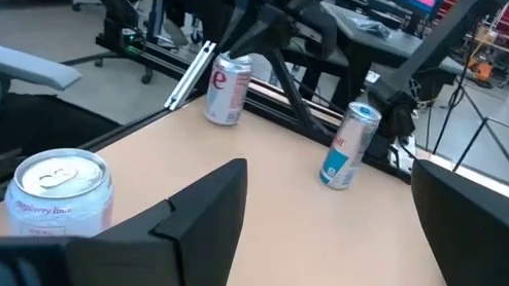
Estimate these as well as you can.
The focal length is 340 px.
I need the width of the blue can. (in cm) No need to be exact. 5 centimetres
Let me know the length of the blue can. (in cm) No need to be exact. Roughly 15 centimetres.
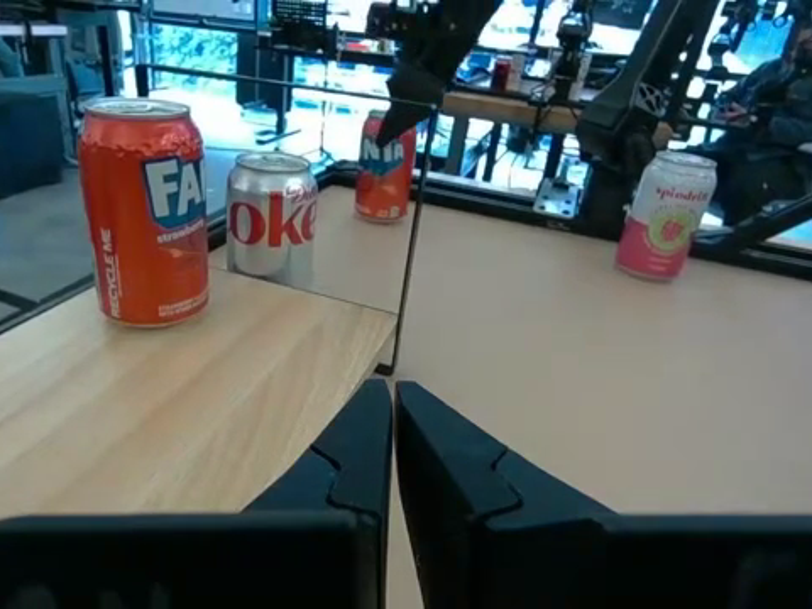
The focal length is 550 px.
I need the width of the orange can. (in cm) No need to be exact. 6 centimetres
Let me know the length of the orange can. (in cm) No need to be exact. Roughly 13 centimetres.
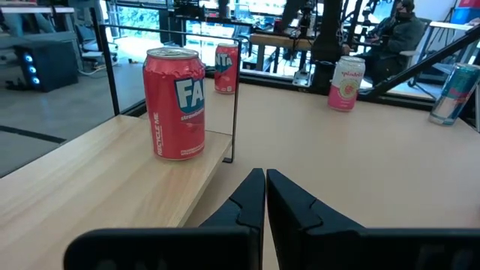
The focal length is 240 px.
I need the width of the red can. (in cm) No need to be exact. 6 centimetres
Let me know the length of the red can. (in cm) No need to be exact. Roughly 13 centimetres.
